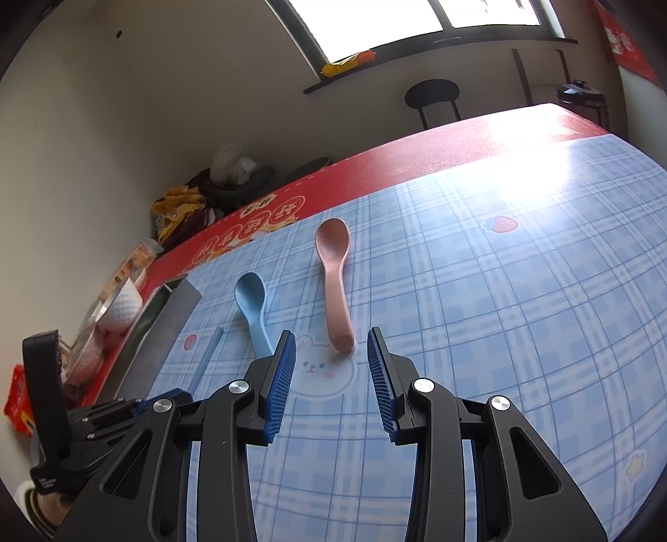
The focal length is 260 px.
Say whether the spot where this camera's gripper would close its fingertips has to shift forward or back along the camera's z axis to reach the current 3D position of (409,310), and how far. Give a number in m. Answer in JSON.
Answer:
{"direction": "forward", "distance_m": 0.039}

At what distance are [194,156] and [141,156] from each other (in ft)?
1.067

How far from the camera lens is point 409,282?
0.185 metres

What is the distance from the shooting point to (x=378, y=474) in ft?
0.333

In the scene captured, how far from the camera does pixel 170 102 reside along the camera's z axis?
94.7cm

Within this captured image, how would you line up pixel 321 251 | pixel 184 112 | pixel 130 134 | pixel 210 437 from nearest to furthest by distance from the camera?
1. pixel 210 437
2. pixel 321 251
3. pixel 130 134
4. pixel 184 112

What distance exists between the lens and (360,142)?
106.8cm

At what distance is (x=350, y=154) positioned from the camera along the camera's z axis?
1.114 m

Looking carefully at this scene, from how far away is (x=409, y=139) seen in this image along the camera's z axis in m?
0.411

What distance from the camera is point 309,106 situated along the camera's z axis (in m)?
0.983

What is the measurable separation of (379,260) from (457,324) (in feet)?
0.313

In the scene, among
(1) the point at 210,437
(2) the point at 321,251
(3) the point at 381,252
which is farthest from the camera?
(2) the point at 321,251

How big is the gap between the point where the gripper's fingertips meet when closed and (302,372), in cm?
5.7

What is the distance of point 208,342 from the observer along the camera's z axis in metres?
0.255

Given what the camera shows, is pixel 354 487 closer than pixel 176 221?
Yes

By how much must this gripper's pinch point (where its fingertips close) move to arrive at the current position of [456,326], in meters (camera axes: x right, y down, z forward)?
(0.077, -0.006, 0.013)

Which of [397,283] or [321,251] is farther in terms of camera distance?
[321,251]

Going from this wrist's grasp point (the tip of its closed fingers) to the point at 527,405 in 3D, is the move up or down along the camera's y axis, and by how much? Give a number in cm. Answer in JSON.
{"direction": "down", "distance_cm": 2.7}

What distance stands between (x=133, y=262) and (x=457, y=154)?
3.149 ft

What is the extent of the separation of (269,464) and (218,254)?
38.6cm

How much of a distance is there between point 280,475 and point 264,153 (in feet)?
4.250

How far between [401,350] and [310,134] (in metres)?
1.167

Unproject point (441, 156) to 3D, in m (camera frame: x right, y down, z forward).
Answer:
(0.157, -0.169, 0.309)

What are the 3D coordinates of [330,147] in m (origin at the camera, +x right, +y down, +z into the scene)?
(0.006, -0.607, 1.103)

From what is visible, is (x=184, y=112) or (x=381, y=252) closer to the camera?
(x=381, y=252)

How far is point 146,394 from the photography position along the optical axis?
0.781ft

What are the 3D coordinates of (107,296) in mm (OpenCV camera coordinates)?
(-717, 62, 605)
